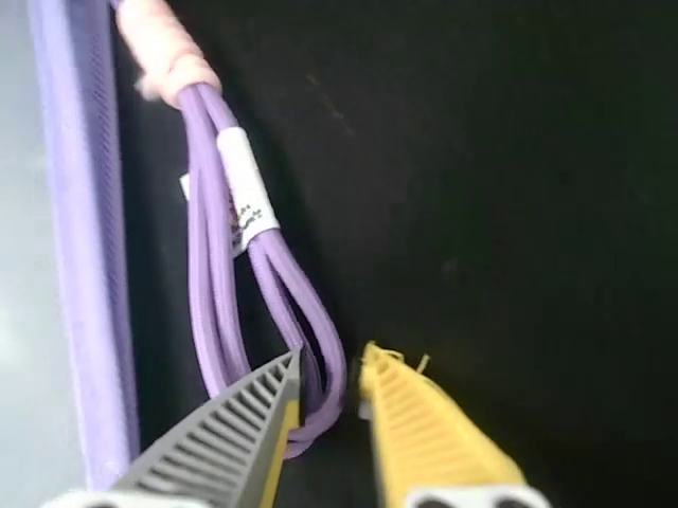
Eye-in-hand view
1. Given the point at x=191, y=436 and the point at x=364, y=316, return the one farther from the camera.
A) the point at x=364, y=316 B) the point at x=191, y=436
A
2. How far is the point at x=57, y=351 from the point at x=191, y=436?
A) 11.2 cm B) 20.6 cm C) 6.1 cm
C
3. How far is the point at x=237, y=474 away from the point at x=364, y=316?
A) 6.1 cm B) 11.1 cm C) 3.4 cm
A
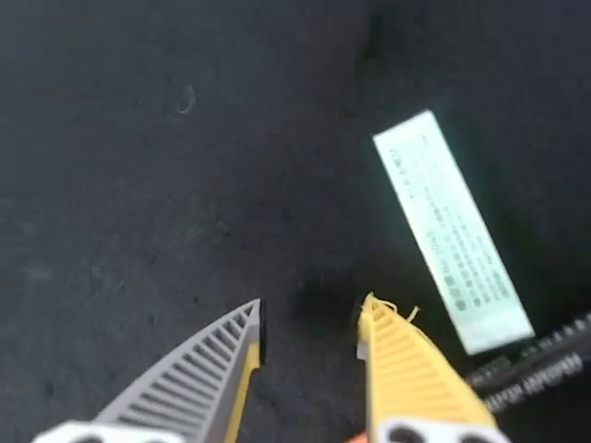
4. Given the point at x=72, y=217 and the point at x=412, y=281, return the one farther from the camera.
A) the point at x=412, y=281 B) the point at x=72, y=217
B
5. How far is the point at x=355, y=190 from the point at x=154, y=230?
A) 15.1 cm B) 29.6 cm C) 7.7 cm
C
6. How far is the point at x=412, y=281 away from the eraser seen at x=449, y=245?
1.6 cm.
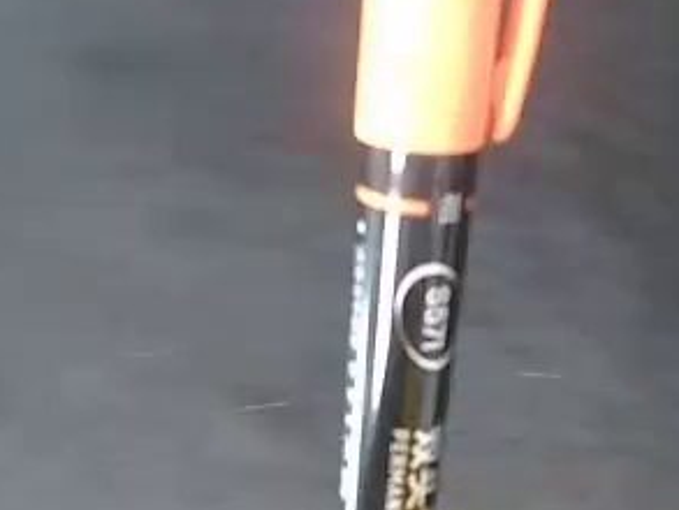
7. Given the point at x=603, y=3 and the marker seen at x=413, y=272, return the one farther from the camera.
A) the marker seen at x=413, y=272 B) the point at x=603, y=3
B
8. How far is the point at x=603, y=3 from the marker seen at x=413, y=272?
A) 8.6 cm B) 1.0 cm C) 4.2 cm D) 2.0 cm
A
9. How far is the point at x=404, y=270 away from the point at x=10, y=293?
A) 15.4 cm B) 7.4 cm C) 32.4 cm D) 3.5 cm
A
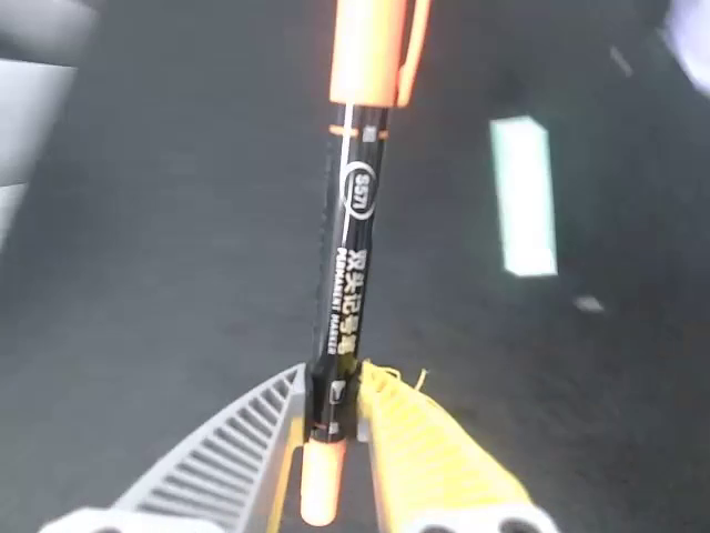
10. Given the point at x=276, y=435 and the point at x=452, y=395, return the one farther from the camera.
A) the point at x=452, y=395 B) the point at x=276, y=435
A
11. How far is the point at x=276, y=119 from the black marker seen at x=354, y=250?
A) 8.2 cm B) 3.8 cm C) 17.6 cm D) 1.8 cm
C
12. How far is the point at x=452, y=395 away from the point at x=459, y=396?
0.4 cm.
